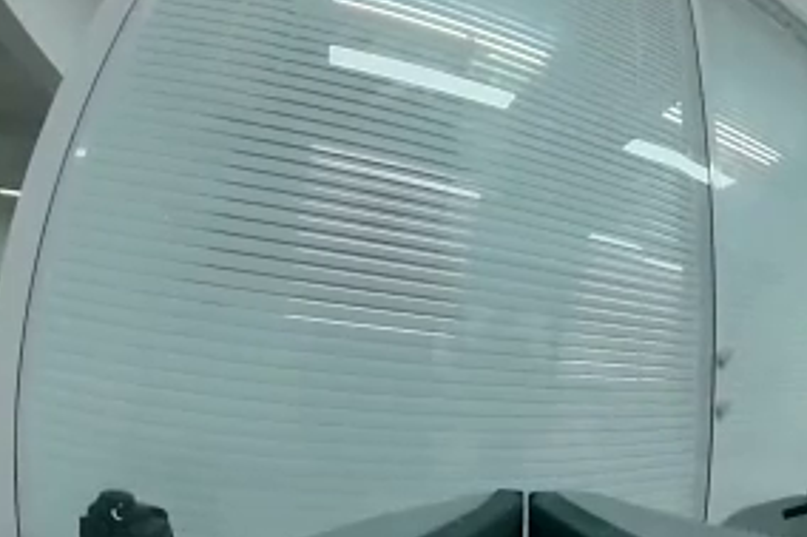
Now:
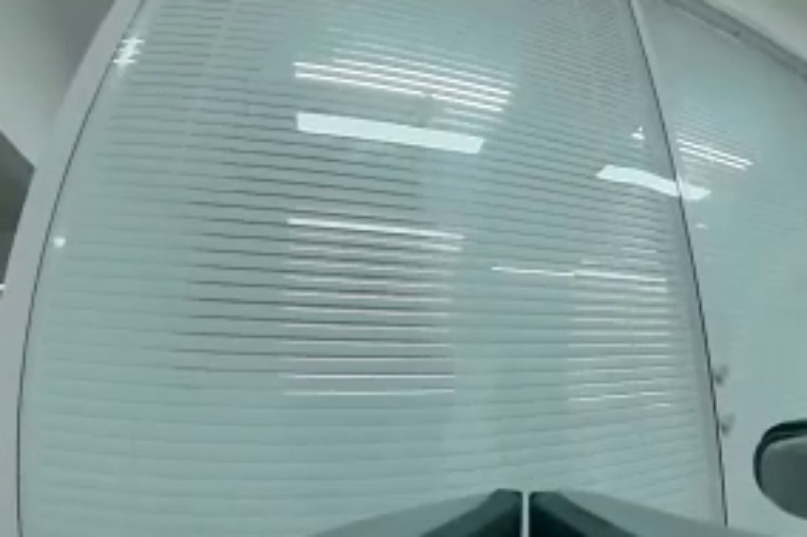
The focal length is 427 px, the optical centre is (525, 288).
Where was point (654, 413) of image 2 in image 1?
[653, 391]
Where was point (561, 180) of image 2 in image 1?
[589, 149]
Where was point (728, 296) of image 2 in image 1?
[741, 287]
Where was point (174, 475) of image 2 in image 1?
[175, 397]
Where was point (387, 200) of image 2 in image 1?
[416, 145]
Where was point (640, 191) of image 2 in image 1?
[669, 171]
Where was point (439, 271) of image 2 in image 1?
[455, 227]
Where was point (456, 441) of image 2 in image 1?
[457, 393]
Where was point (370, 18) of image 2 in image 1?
out of view
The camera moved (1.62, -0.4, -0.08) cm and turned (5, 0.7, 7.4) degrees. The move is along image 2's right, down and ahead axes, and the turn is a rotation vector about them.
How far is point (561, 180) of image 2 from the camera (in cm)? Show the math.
In image 1: (589, 149)
Lens distortion: small
With the camera's turn undone = (589, 149) rotated by (-5, -0.7, -7.4) degrees = (567, 183)
Shift in x = 567 − 561 = 6 px, too small to triangulate
Depth ≈ 79.1 cm
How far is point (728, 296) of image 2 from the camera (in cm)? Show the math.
In image 1: (741, 287)
Lens distortion: too large to triangulate
Depth ≈ 87.2 cm
